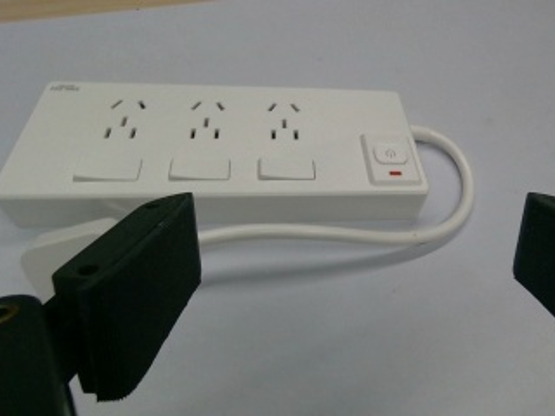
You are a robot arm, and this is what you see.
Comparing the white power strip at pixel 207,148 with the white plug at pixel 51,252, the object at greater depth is the white power strip.
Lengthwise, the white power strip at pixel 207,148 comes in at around 21.0 centimetres.
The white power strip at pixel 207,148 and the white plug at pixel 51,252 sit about 8.6 centimetres from each other.
